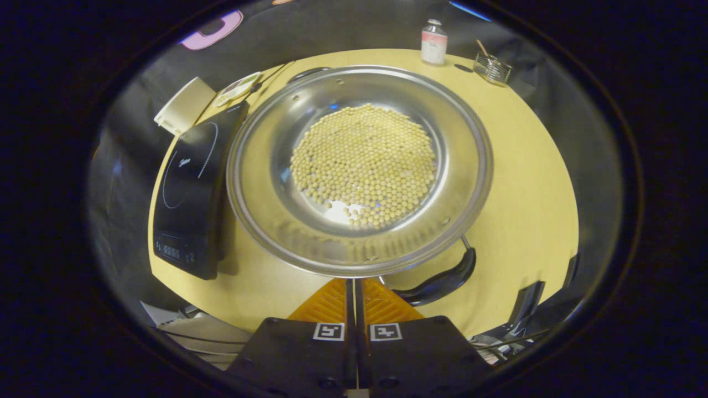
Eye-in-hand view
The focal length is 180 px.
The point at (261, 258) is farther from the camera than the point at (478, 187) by 7 centimeters.
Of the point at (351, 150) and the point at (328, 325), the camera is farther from the point at (351, 150).
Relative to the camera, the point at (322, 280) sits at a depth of 19 centimeters.
